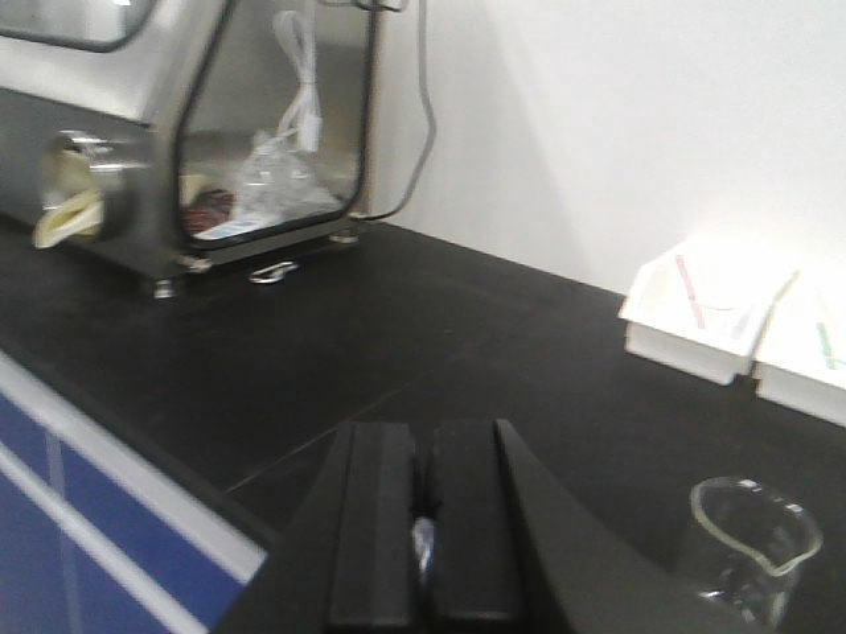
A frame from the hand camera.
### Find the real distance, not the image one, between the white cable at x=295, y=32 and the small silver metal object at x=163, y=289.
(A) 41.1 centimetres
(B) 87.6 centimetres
(A)

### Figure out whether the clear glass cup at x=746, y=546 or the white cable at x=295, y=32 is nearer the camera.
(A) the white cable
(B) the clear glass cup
(B)

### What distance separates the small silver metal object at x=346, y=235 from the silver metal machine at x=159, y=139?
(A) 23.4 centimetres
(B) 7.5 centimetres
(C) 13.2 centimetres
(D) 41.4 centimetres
(D)

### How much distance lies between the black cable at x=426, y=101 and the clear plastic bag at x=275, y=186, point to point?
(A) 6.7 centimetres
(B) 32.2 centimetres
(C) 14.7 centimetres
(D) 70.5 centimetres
(B)

